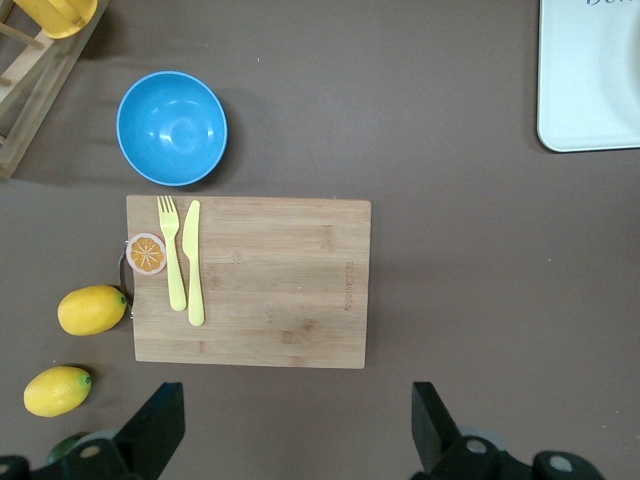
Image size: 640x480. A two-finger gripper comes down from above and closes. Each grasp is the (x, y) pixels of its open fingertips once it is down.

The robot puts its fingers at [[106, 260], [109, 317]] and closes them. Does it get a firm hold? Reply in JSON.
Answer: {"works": false, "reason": "finger_hits_object"}

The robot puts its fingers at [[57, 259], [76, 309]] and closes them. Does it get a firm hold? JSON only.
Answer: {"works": false, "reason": "finger_hits_object"}

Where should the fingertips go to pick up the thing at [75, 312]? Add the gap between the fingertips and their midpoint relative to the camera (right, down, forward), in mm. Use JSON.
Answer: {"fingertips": [[79, 280], [113, 334]], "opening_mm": 87, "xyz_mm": [-310, 87, 528]}

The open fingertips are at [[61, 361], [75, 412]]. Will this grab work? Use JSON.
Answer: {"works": true}

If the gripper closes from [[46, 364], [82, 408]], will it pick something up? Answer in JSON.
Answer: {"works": true}

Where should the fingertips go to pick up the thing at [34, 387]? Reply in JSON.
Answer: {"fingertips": [[42, 364], [83, 410]]}

